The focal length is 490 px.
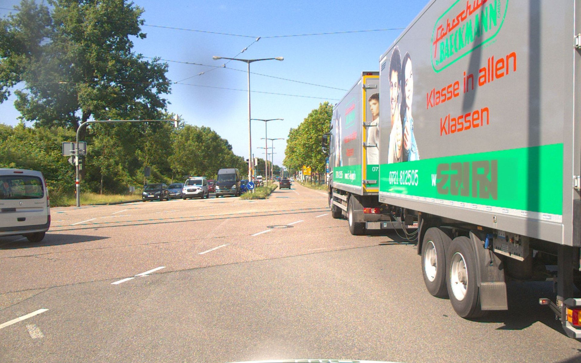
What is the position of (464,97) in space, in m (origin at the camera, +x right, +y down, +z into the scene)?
(1.75, -0.80, 5.03)

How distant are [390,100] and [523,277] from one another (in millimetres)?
4418

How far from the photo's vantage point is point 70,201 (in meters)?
35.0

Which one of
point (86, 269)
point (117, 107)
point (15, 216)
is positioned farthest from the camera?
point (117, 107)

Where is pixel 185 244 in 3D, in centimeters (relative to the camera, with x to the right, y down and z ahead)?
(-263, 151, 1176)

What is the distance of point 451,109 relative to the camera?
5.52 metres

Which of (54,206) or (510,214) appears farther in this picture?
(54,206)

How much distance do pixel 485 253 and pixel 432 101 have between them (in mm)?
2079

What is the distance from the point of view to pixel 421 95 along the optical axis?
22.3 ft

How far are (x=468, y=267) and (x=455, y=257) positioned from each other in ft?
1.33

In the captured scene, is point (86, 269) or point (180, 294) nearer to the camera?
point (180, 294)

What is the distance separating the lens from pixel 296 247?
10.7m

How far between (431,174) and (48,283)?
6.01m

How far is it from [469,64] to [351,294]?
3075 mm

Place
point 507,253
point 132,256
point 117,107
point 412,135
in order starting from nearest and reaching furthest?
1. point 507,253
2. point 412,135
3. point 132,256
4. point 117,107

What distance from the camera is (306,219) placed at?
56.3 feet

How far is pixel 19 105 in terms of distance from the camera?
4139cm

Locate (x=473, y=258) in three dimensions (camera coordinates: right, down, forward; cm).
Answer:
(190, 81, 522)

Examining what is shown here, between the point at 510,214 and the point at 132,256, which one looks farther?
the point at 132,256

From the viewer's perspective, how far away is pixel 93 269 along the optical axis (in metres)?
8.80

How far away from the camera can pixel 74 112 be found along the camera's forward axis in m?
47.4

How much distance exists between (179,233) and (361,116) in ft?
20.9

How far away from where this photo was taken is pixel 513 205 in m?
4.20
